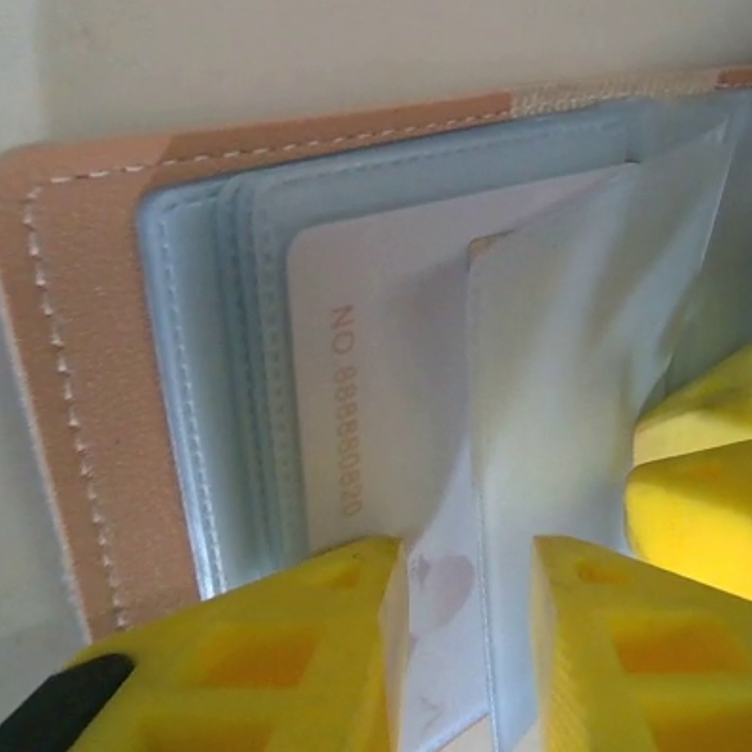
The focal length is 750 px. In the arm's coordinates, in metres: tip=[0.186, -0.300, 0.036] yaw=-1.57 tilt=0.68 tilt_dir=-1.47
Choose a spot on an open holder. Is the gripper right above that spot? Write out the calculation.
Open holder: pixel (74, 334)
Going straight down, the gripper lands at: (426, 536)
Offset right in the image ~ -0.036 m
Offset up in the image ~ 0.038 m
Image right, in the arm's axes = (cos(yaw), sin(yaw)) = (cos(-1.57), sin(-1.57)) = (0.001, -1.000)
Image up, in the arm's axes = (-sin(yaw), cos(yaw)) = (1.000, 0.001)
Move = offset right * image right + offset up * image up = -0.036 * (0.001, -1.000) + 0.038 * (1.000, 0.001) = (0.038, 0.036) m
Goal = tip + move = (0.186, -0.300) + (0.038, 0.036) = (0.224, -0.264) m
Distance to move = sqrt(0.038**2 + 0.036**2) = 0.052 m
Lined up (within 0.02 m)? 0.052 >= 0.02, so no
